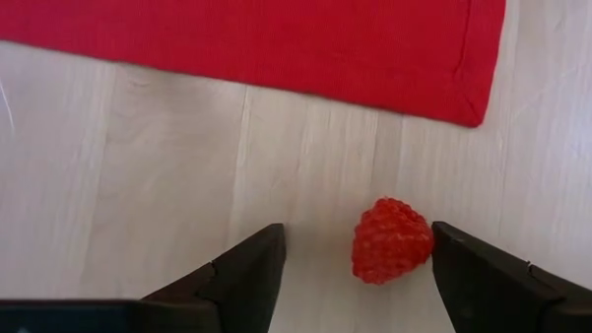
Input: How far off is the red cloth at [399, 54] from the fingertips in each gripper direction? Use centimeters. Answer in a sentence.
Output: Expressed in the hand's own frame, the displacement to the red cloth is 1.6cm to the right, 5.9cm up and 1.5cm forward.
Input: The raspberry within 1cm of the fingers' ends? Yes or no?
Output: No.
